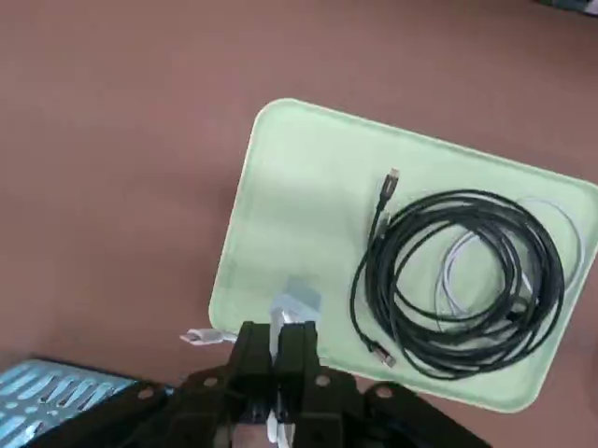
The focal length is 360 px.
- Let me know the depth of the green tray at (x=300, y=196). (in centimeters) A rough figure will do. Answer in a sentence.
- Seen from the camera, the green tray at (x=300, y=196) lies at a depth of 38 cm.
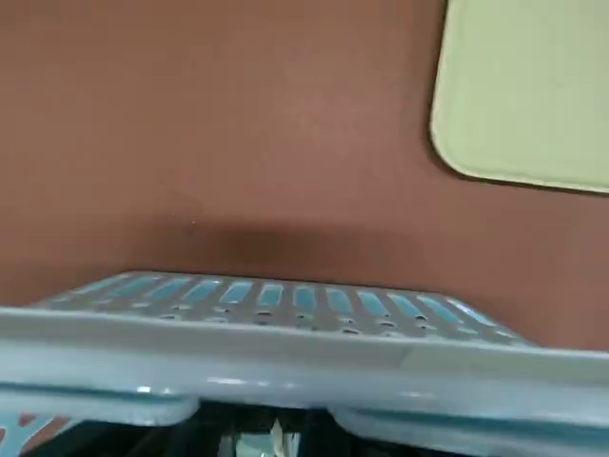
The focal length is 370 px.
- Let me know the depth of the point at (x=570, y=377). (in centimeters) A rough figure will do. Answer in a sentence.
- Seen from the camera, the point at (x=570, y=377) lies at a depth of 8 cm.
